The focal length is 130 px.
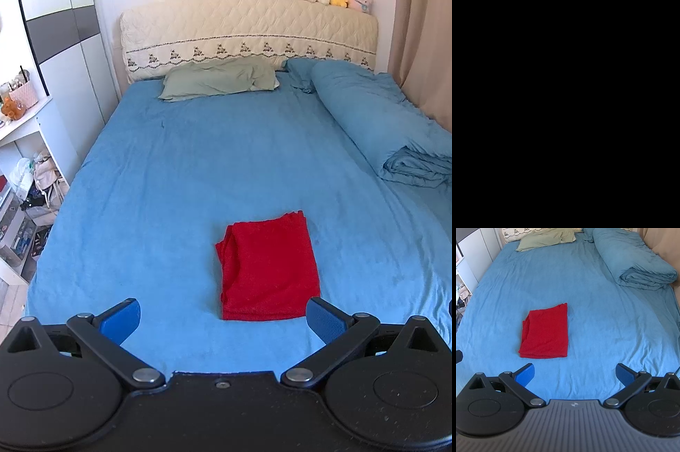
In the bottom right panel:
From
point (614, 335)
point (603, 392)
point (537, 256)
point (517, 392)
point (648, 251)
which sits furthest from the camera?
point (537, 256)

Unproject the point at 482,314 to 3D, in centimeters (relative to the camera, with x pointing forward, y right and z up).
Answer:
(73.9, -59.7, 17.4)

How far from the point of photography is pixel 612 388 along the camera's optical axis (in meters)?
0.475

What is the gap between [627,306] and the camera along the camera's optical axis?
69.2 centimetres

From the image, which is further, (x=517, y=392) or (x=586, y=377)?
(x=586, y=377)

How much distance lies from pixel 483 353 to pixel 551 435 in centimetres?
72.2

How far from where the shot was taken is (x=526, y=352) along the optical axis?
57.8 cm

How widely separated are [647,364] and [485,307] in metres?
1.064

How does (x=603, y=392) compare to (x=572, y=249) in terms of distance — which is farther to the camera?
(x=572, y=249)

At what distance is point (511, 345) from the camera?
61.2 cm

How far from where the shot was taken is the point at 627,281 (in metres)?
0.744

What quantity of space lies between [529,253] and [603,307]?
105.1cm

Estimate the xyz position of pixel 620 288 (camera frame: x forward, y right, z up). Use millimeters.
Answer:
(759, 345, 346)

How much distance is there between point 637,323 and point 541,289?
0.640m

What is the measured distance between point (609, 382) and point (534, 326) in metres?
0.453

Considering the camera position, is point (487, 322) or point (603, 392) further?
point (487, 322)

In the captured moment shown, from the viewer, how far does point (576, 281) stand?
32.88 inches

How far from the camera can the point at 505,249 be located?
1.208m

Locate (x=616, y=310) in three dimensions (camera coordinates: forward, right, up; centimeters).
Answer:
(68.3, 27.5, 16.9)

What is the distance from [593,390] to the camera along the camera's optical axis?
0.480 m

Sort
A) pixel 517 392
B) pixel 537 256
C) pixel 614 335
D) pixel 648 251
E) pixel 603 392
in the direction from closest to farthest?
pixel 517 392 < pixel 603 392 < pixel 614 335 < pixel 648 251 < pixel 537 256

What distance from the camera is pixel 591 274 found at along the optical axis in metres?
0.870

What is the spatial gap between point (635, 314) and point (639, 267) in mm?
338
